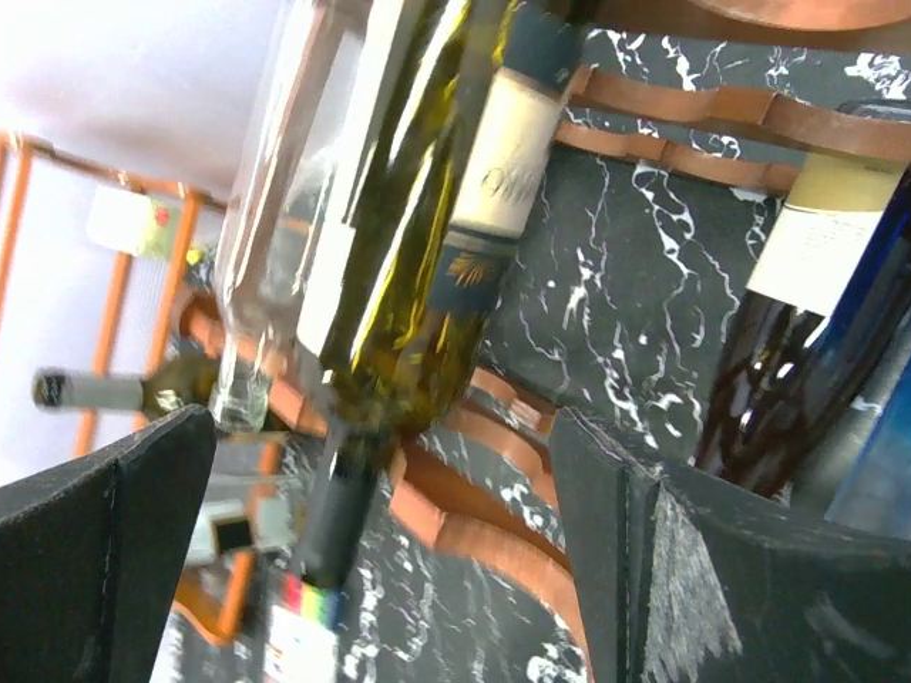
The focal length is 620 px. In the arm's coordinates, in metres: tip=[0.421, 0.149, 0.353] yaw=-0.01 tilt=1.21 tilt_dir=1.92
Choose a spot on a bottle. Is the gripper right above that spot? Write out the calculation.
Bottle: pixel (851, 255)
Where the gripper would land: (729, 443)
Gap right in the picture ≈ 0.072 m
Gap up in the picture ≈ 0.087 m
Picture right, in the arm's axes = (cos(yaw), sin(yaw)) = (cos(-0.01), sin(-0.01)) = (1.000, -0.010)
Picture up, in the arm's axes = (-sin(yaw), cos(yaw)) = (0.010, 1.000)
Move = gap right * picture right + gap up * picture up = 0.072 * (1.000, -0.010) + 0.087 * (0.010, 1.000) = (0.073, 0.086) m
Target = tip + move = (0.421, 0.149) + (0.073, 0.086) = (0.494, 0.235) m
Distance to move = sqrt(0.073^2 + 0.086^2) = 0.113 m
Lined up (within 0.02 m)? 0.113 >= 0.02, so no
